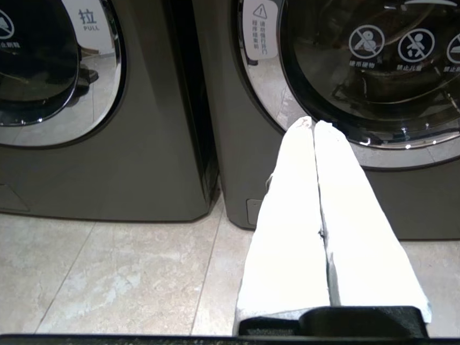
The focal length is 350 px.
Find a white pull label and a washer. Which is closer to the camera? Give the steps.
White pull label: pixel (260, 8), depth ≈ 49.3 cm
Washer: pixel (448, 110), depth ≈ 61.0 cm
Compare the depths: 49.3 < 61.0
Closer: white pull label
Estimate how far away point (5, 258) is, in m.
0.87
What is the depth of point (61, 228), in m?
0.93
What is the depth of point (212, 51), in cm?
56.8
